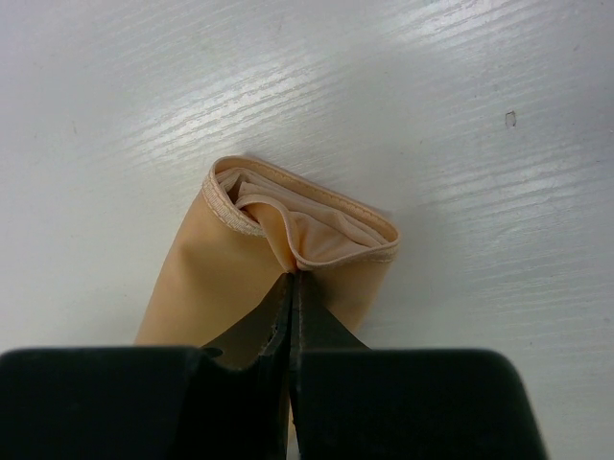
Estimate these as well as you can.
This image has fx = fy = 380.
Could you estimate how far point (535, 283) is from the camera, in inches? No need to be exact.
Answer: roughly 6 inches
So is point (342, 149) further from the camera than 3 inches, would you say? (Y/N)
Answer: Y
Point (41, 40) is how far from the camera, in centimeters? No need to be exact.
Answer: roughly 14 centimeters
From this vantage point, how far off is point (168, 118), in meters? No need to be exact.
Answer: roughly 0.15 meters
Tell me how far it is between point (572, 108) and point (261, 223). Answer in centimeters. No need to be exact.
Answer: roughly 11 centimeters
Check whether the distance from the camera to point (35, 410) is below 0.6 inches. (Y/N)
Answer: N
